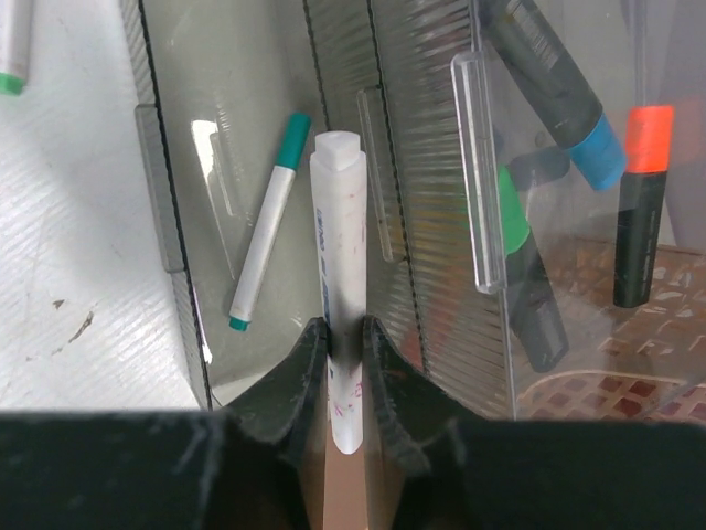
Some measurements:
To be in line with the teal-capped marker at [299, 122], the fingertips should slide 0.027 m to the left.
